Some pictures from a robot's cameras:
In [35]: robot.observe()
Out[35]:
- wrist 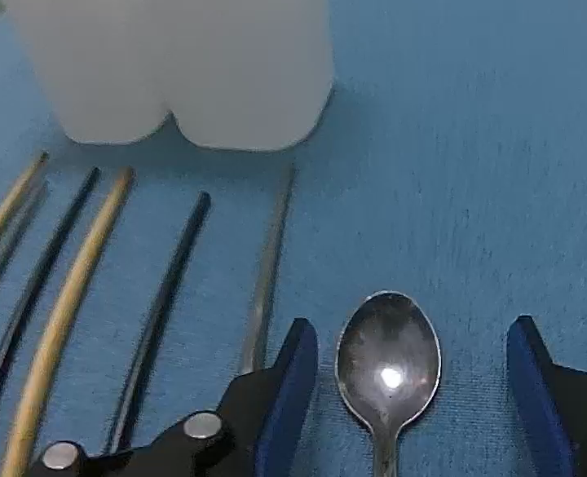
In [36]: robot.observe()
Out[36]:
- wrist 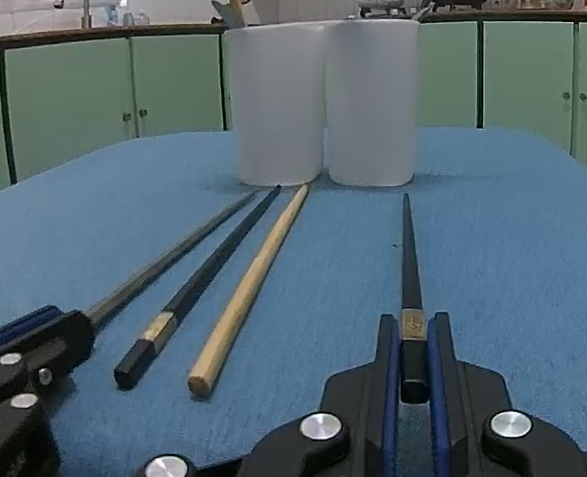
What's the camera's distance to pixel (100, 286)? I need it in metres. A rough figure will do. Looks like 0.23 meters.
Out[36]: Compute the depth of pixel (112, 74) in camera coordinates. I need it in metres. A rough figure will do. 1.57 meters.
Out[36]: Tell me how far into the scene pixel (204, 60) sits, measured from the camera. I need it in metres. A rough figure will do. 1.88 meters, roughly.
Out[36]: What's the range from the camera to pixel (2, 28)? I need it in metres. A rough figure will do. 1.66 meters from the camera.
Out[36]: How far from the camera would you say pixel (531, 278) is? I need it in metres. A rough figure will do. The depth is 0.20 meters.
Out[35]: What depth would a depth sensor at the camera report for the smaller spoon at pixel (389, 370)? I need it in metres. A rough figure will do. The camera is 0.13 meters from the smaller spoon at pixel (389, 370).
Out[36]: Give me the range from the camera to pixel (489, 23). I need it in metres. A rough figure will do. 1.61 meters.
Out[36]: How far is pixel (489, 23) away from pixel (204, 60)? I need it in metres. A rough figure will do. Close to 1.11 meters.
